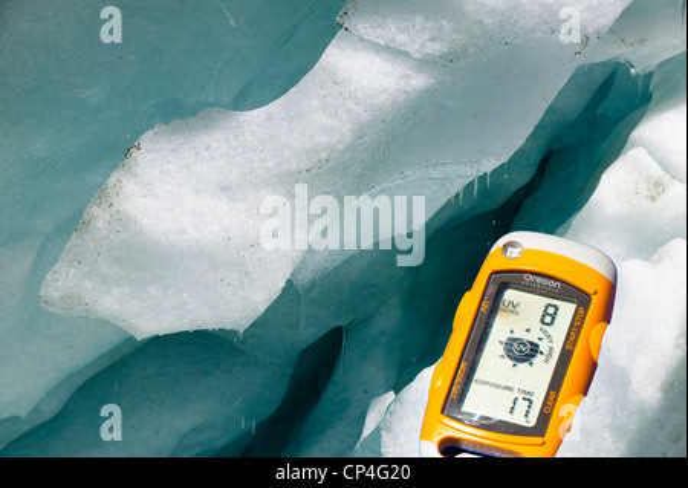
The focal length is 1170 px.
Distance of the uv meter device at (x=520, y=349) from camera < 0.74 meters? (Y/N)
Y
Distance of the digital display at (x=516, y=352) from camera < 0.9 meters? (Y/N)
Y
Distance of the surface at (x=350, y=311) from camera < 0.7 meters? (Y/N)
Y
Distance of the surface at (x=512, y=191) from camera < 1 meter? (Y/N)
Y
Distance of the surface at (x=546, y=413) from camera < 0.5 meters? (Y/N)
Y
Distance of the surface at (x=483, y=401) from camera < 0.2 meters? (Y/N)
N
